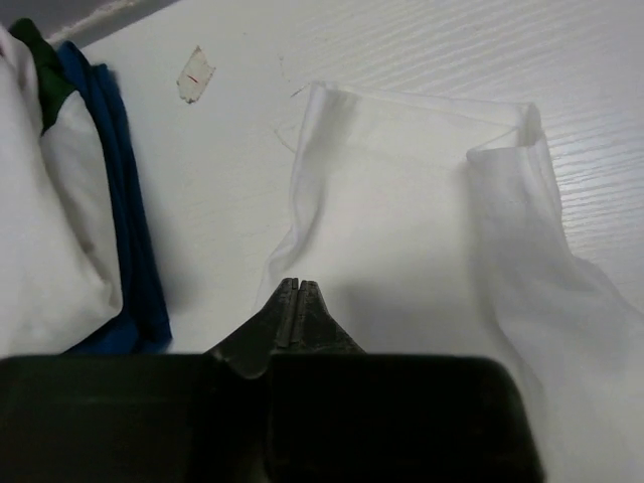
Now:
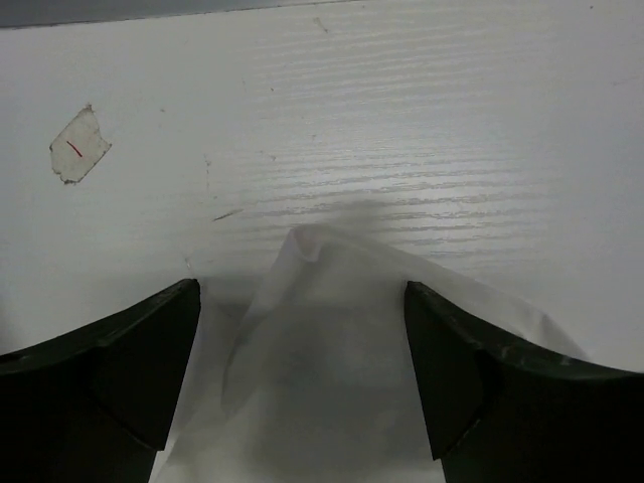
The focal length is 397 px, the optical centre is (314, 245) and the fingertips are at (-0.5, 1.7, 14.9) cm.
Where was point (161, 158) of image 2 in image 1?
[249, 66]
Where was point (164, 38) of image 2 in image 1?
out of view
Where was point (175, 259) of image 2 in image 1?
[267, 133]
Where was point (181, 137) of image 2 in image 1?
[260, 46]
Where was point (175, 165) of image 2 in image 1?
[259, 67]
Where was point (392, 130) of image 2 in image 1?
out of view
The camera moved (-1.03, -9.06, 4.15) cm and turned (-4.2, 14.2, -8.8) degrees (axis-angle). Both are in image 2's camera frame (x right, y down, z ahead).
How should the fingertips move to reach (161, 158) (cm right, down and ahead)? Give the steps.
Same point in image 1: (249, 66)
Lens distortion: small
With the camera's turn undone = (249, 66) rotated by (4.2, -14.2, 8.8) degrees = (172, -1)
Parallax in y = -1 - 158 = -159 px
Pixels from centre = -1 - 245 = -246 px
Depth = (focal length · move down - pixels from centre · move ahead) / parallax = (397 · (-9.06) - (-246) · 4.15) / (-159) = (-3596.82 - (-1020.9)) / (-159) = -2575.92 / (-159) = 16.2 cm
Right of the camera = (x - centre x) · depth / focal length = (161 - 314) · 16.2 / 397 = -6.2 cm
Down from the camera = (y - centre y) · depth / focal length = (158 - 245) · 16.2 / 397 = -3.6 cm
From the fingertips = (right, down, depth) - fingertips = (-6.2, -3.6, 16.2) - (-0.5, 1.7, 14.9) = (-5.7, -5.3, 1.3) cm
Between the fingers? no
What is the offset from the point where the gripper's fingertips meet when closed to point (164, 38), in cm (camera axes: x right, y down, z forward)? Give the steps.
Same point in image 1: out of view, so can't triangulate
Estimated depth ≈ 15.8 cm
Right of the camera = (x - centre x) · depth / focal length = (164 - 314) · 15.8 / 397 = -6.0 cm
Down from the camera = (y - centre y) · depth / focal length = (38 - 245) · 15.8 / 397 = -8.2 cm
From the fingertips = (right, down, depth) - fingertips = (-6.0, -8.2, 15.8) - (-0.5, 1.7, 14.9) = (-5.5, -9.9, 0.9) cm
Between the fingers? no
